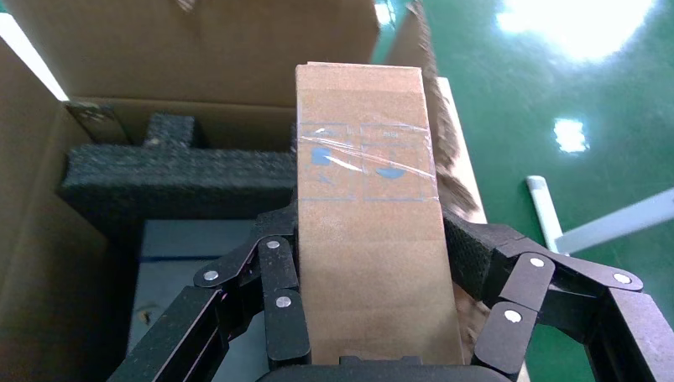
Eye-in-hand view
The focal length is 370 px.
Prompt: What's the as-the-crow-flies distance from the box at (x=366, y=232) to point (x=658, y=55)?
Response: ~2587 mm

Prompt: What's the as-the-crow-flies distance from point (x=320, y=83) to point (x=405, y=38)?
Response: ~170 mm

Prompt: What's the as-the-crow-flies distance from point (x=270, y=71) to point (x=494, y=163)?
Response: ~1305 mm

Prompt: What's the as-the-crow-flies distance from point (x=154, y=105) to point (x=36, y=162)?
Response: ~111 mm

Prompt: How far back from the lens is the box at (x=366, y=232)?
Response: ~123 mm

Prompt: I want to know how far point (x=36, y=162) is from the camera.
Response: ~297 mm

Prompt: how far away is point (x=494, y=163) from the camera in this shot
Response: ~1450 mm

